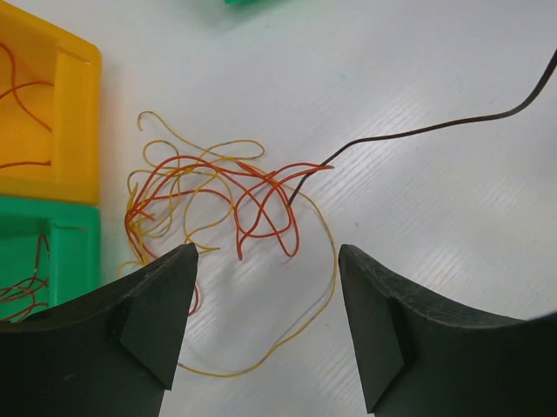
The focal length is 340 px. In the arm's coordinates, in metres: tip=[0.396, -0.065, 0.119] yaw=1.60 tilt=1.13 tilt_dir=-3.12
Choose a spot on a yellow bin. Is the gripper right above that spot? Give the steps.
Yellow bin: pixel (49, 67)
Going straight down, the gripper lands at: (272, 268)
Error right in the picture ≈ -0.162 m
Error up in the picture ≈ 0.145 m
Picture right, in the arm's axes = (cos(yaw), sin(yaw)) = (cos(1.60), sin(1.60)) = (-0.029, 1.000)
Picture up, in the arm's axes = (-sin(yaw), cos(yaw)) = (-1.000, -0.029)
Move = error right × picture right + error up × picture up = -0.162 × (-0.029, 1.000) + 0.145 × (-1.000, -0.029) = (-0.140, -0.166) m
New position = tip + move = (0.396, -0.065) + (-0.140, -0.166) = (0.256, -0.231) m
Length of the move = √((-0.140)² + (-0.166)²) = 0.217 m
Lined up (within 0.02 m)? 0.217 ≥ 0.02, so no
